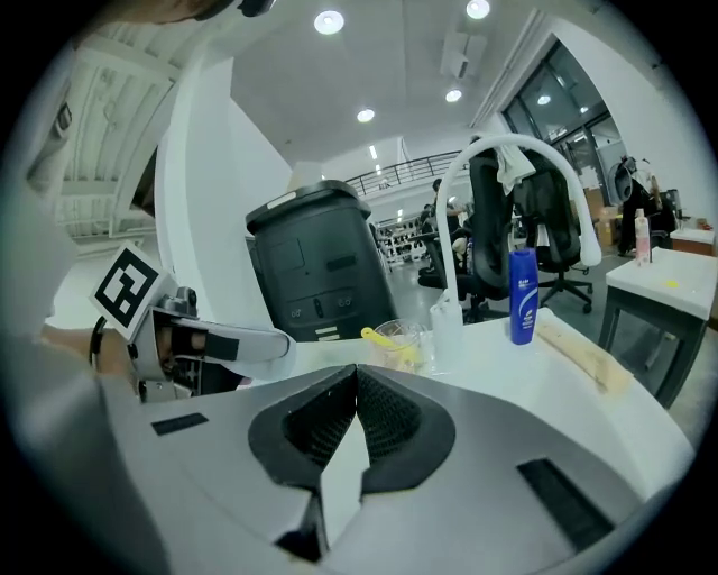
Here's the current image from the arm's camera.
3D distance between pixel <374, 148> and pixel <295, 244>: 6346mm
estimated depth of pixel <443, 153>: 4524mm
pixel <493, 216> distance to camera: 653mm
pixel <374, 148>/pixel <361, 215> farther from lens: Pixel <374, 148>
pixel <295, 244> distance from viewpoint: 663mm
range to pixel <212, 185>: 482mm
